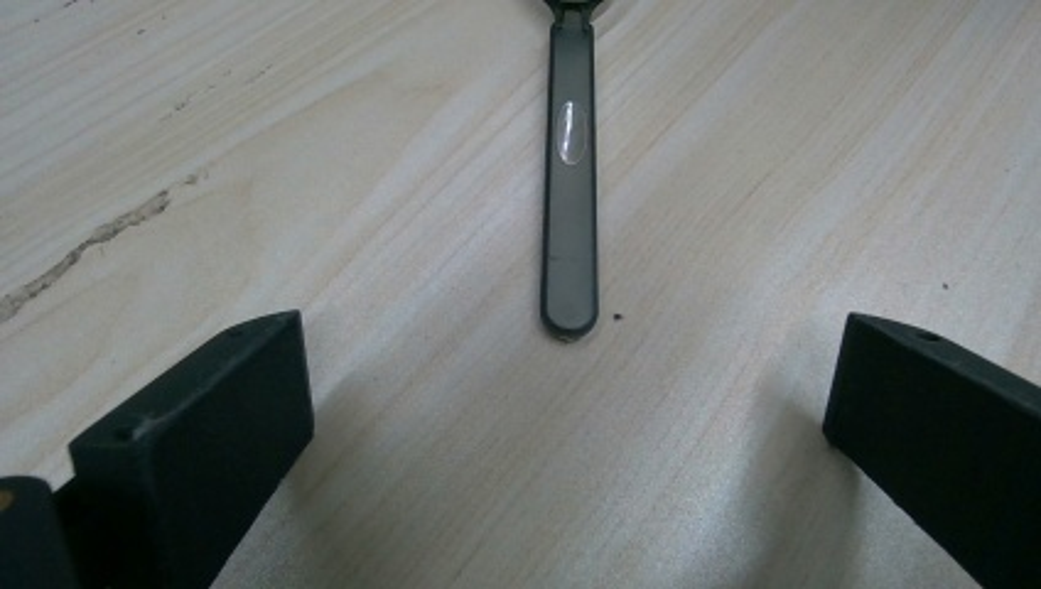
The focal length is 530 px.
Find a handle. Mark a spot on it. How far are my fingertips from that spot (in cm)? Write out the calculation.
Where the fingertips would meet: at (568, 325), depth ≈ 11.2 cm
Handle: at (570, 185), depth ≈ 11.8 cm
Forward = object depth - fingertip depth = 11.8 - 11.2 = 0.6 cm
Right of the fingertips ≈ 0.1 cm
Down from the fingertips ≈ -3.1 cm
Straight-line distance = √(forward² + right² + down²) = √(0.6² + 0.1² + (-3.1)²) = 3.2 cm
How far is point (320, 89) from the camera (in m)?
0.136
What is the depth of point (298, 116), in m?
0.132
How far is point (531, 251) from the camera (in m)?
0.115
